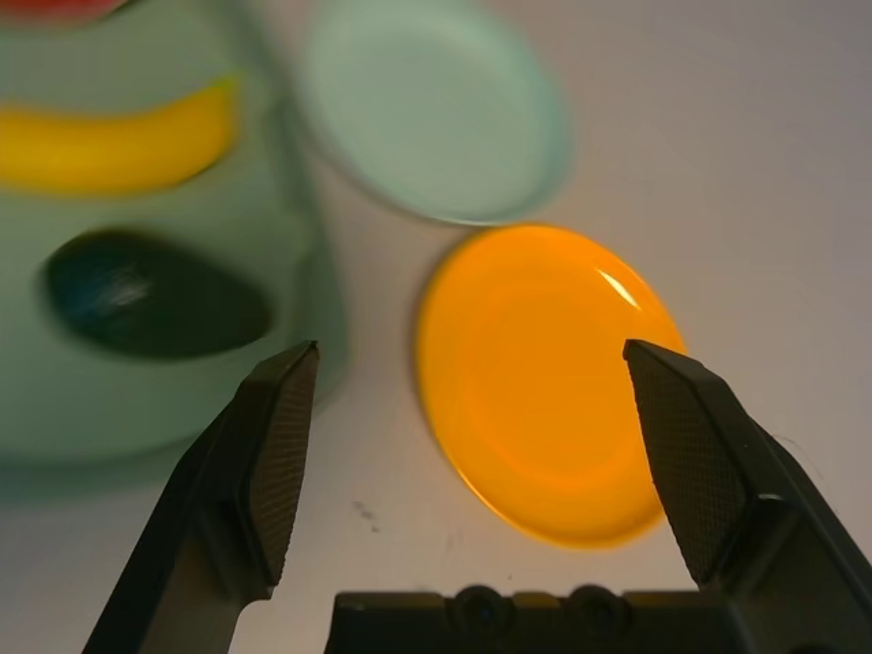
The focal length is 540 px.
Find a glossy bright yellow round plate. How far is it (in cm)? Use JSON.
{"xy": [545, 383], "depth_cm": 31.9}
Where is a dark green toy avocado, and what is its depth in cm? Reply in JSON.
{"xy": [151, 292], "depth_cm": 25.2}
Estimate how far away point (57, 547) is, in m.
0.22
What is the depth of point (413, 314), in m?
0.30
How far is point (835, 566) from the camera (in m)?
0.07
